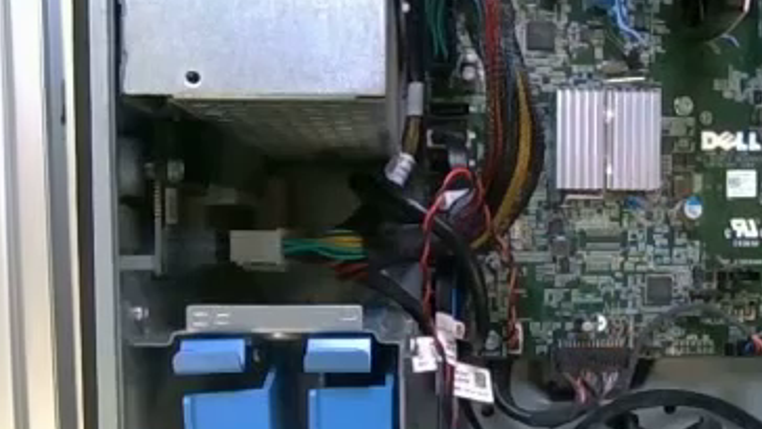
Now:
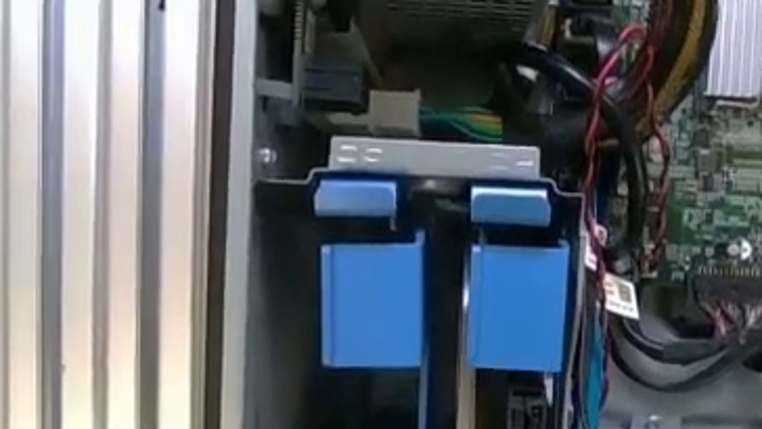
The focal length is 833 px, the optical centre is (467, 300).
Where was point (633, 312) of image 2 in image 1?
[487, 396]
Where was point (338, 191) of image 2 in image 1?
[193, 354]
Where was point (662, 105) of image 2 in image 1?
[500, 222]
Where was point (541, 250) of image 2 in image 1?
[367, 388]
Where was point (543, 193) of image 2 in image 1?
[366, 342]
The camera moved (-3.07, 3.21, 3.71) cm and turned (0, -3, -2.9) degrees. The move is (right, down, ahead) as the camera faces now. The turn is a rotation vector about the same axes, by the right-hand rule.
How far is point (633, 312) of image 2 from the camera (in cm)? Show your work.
Same point in image 1: (487, 396)
Lens distortion: small
Without the rotation = (487, 396) rotated by (0, 3, 2.9) degrees = (526, 398)
Shift in x = 526 − 633 = -107 px
Pixels from centre = 526 − 467 = 59 px
Depth = (focal length × move right − pixels from centre × move ahead) ÷ shift = (833 × (-3.07) − 59 × 3.71) ÷ (-107) = (-2557.31 − 218.89) ÷ (-107) = -2776.2 ÷ (-107) = 25.9 cm
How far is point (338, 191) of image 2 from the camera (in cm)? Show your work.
Same point in image 1: (193, 354)
Lens distortion: small
Without the rotation = (193, 354) rotated by (0, 3, 2.9) degrees = (238, 341)
Shift in y = 341 − 191 = 150 px
Pixels from centre = 341 − 300 = 41 px
Depth = (focal length × move down − pixels from centre × move ahead) ÷ shift = (833 × 3.21 − 41 × 3.71) ÷ 150 = (2673.93 − 152.11) ÷ 150 = 2521.82 ÷ 150 = 16.8 cm
